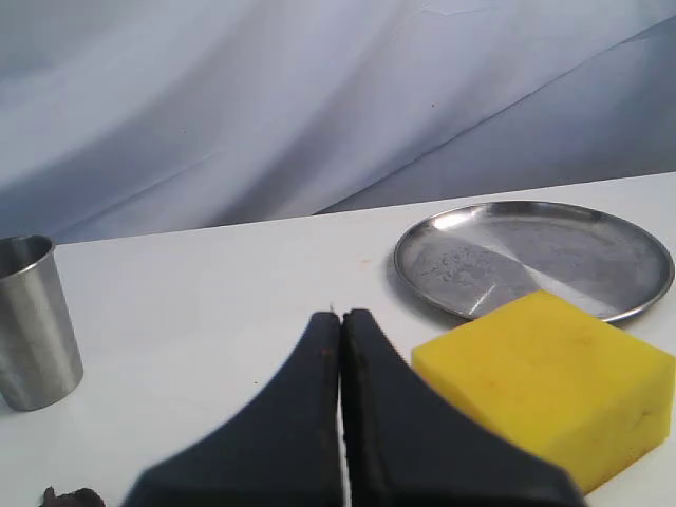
Between the surface at (72, 41) and the steel cup at (37, 322), the one that lies farther from the camera is the surface at (72, 41).
Between the surface at (225, 271) and the surface at (59, 477), the one that lies farther from the camera is the surface at (225, 271).
Between the surface at (630, 224) and the surface at (615, 449), the one that lies farther from the camera is the surface at (630, 224).
Between the surface at (246, 23) and the surface at (607, 148), the one that lies farther from the camera is the surface at (607, 148).
